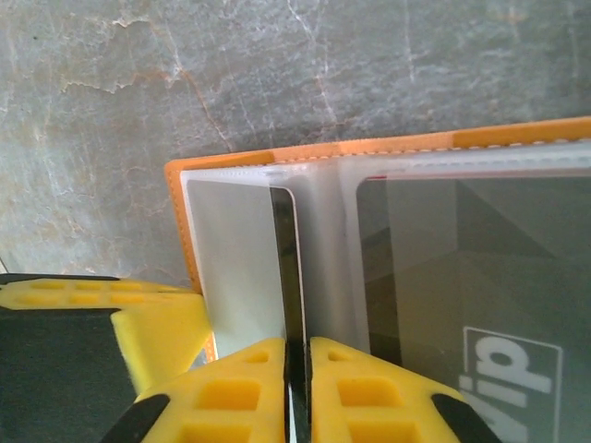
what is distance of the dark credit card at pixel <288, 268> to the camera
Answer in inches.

3.8 in.

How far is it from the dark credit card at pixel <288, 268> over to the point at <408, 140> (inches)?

1.8 in.

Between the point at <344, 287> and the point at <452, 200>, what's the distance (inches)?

1.4 in.

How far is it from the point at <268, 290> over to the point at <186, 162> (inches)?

2.1 in.

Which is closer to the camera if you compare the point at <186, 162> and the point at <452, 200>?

The point at <452, 200>.

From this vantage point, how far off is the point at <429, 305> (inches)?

3.0 in.

